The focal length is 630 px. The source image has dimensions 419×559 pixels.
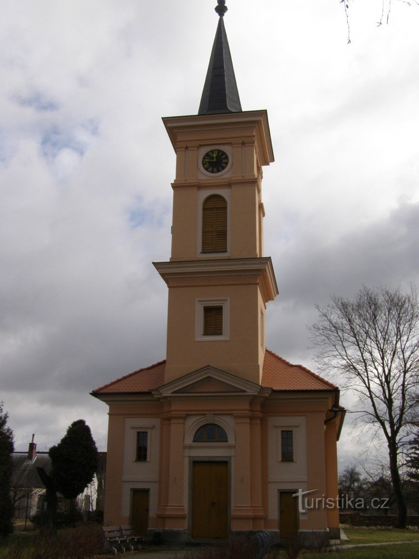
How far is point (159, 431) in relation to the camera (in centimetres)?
2568

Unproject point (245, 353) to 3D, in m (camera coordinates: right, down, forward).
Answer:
(1.42, 2.95, 24.88)

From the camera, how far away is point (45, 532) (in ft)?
59.6

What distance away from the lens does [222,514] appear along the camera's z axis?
23236mm

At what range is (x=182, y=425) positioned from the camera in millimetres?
24219

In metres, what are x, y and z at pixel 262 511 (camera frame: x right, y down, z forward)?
(1.93, 8.54, 23.12)

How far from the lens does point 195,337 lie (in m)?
25.5

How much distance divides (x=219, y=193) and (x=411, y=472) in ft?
80.3

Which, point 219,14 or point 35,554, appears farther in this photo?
point 219,14

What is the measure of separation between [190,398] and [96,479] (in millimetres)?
38403

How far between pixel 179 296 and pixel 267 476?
26.0 ft

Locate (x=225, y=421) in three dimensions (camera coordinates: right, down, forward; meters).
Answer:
(0.63, 5.45, 24.14)

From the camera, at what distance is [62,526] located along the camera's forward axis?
32.2m

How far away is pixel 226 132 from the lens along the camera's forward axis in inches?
1105

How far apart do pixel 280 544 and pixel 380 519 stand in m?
18.7

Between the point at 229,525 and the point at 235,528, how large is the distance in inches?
14.1

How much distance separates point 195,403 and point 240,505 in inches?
161

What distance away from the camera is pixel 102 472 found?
56330 millimetres

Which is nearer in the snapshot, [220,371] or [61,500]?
[220,371]

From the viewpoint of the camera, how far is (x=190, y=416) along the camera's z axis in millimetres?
24360

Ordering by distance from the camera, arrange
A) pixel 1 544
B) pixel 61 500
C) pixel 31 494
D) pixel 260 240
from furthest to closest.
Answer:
pixel 31 494 > pixel 61 500 > pixel 260 240 > pixel 1 544

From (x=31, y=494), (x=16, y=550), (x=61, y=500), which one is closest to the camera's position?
(x=16, y=550)

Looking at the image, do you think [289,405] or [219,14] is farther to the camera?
[219,14]
